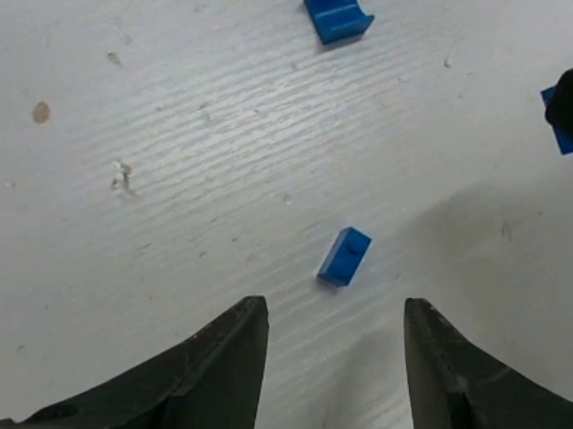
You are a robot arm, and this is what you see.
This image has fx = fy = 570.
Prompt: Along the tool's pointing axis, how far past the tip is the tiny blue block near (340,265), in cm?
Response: Something like 1.8 centimetres.

